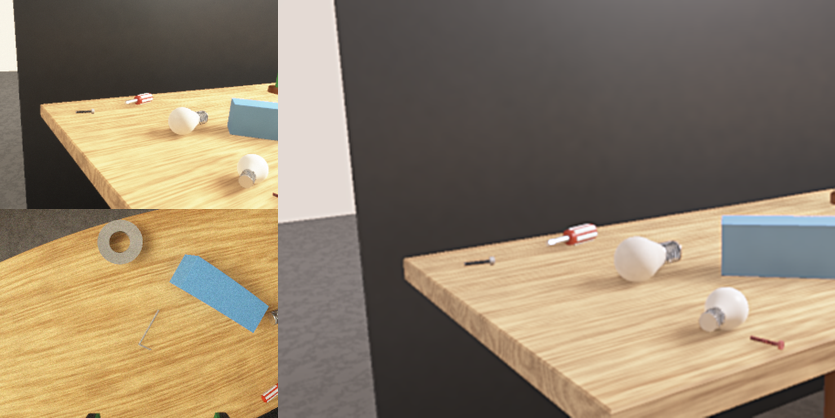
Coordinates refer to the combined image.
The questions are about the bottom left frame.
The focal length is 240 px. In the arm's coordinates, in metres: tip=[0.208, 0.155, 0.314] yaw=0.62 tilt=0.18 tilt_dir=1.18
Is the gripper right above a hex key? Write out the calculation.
Hex key: at (147, 331)
Where the gripper would land: (123, 305)
Error right in the image ~ 0.039 m
Error up in the image ~ -0.045 m
Image right, in the arm's axes = (cos(yaw), sin(yaw)) = (cos(0.62), sin(0.62)) = (0.814, 0.581)
Image up, in the arm's axes = (-sin(yaw), cos(yaw)) = (-0.581, 0.814)
Move = error right * image right + error up * image up = 0.039 * (0.814, 0.581) + (-0.045) * (-0.581, 0.814) = (0.058, -0.014) m
New position = tip + move = (0.208, 0.155) + (0.058, -0.014) = (0.266, 0.141) m
Length of the move = sqrt(0.058**2 + (-0.014)**2) = 0.060 m
Lined up (within 0.02 m)? 0.060 >= 0.02, so no
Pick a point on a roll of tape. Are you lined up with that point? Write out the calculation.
Roll of tape: at (134, 241)
Where the gripper would land: (123, 305)
Error right in the image ~ 0.013 m
Error up in the image ~ 0.100 m
Image right, in the arm's axes = (cos(yaw), sin(yaw)) = (cos(0.62), sin(0.62)) = (0.814, 0.581)
Image up, in the arm's axes = (-sin(yaw), cos(yaw)) = (-0.581, 0.814)
Move = error right * image right + error up * image up = 0.013 * (0.814, 0.581) + 0.100 * (-0.581, 0.814) = (-0.048, 0.089) m
New position = tip + move = (0.208, 0.155) + (-0.048, 0.089) = (0.160, 0.244) m
Length of the move = sqrt((-0.048)**2 + 0.089**2) = 0.101 m
Lined up (within 0.02 m)? 0.101 >= 0.02, so no
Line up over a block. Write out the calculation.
Block: at (219, 292)
Where the gripper would land: (123, 305)
Error right in the image ~ 0.134 m
Error up in the image ~ 0.032 m
Image right, in the arm's axes = (cos(yaw), sin(yaw)) = (cos(0.62), sin(0.62)) = (0.814, 0.581)
Image up, in the arm's axes = (-sin(yaw), cos(yaw)) = (-0.581, 0.814)
Move = error right * image right + error up * image up = 0.134 * (0.814, 0.581) + 0.032 * (-0.581, 0.814) = (0.090, 0.104) m
New position = tip + move = (0.208, 0.155) + (0.090, 0.104) = (0.298, 0.259) m
Length of the move = sqrt(0.090**2 + 0.104**2) = 0.138 m
Lined up already (within 0.02 m)? 0.138 >= 0.02, so no
